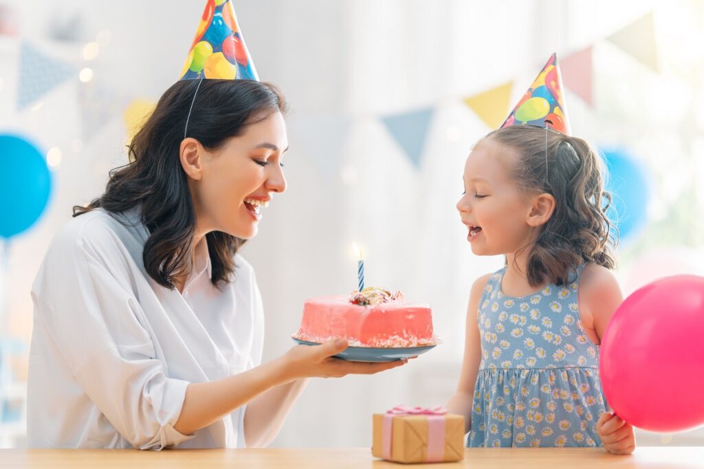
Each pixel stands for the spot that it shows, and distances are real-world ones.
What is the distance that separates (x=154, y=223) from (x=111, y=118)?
169cm

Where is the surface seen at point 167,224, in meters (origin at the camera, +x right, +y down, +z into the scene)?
(-0.39, -0.02, 1.57)

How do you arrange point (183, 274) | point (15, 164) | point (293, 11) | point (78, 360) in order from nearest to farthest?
point (78, 360) → point (183, 274) → point (15, 164) → point (293, 11)

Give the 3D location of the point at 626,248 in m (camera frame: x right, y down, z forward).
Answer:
(1.06, 0.05, 2.88)

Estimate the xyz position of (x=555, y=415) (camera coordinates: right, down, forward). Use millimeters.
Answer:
(404, 360, 1482)

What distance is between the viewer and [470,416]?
5.24 feet

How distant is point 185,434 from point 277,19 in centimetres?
232

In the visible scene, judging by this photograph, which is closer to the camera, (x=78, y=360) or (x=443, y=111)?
(x=78, y=360)

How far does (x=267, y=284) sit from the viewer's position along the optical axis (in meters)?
3.29

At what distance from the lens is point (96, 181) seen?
3.10 meters

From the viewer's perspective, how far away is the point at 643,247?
9.39ft

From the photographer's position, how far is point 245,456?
122cm

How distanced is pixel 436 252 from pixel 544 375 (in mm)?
1575

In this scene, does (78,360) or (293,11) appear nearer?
(78,360)

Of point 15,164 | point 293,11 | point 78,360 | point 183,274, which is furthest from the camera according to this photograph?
point 293,11

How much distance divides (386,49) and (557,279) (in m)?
1.85

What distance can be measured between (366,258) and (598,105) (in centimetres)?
110

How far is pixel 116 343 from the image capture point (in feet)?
4.42

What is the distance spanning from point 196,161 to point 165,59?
1710mm

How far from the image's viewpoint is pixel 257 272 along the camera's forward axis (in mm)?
3301

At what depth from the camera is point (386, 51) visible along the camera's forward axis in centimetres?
315

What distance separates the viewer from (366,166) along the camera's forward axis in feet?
10.3

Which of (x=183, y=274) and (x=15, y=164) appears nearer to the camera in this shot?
(x=183, y=274)
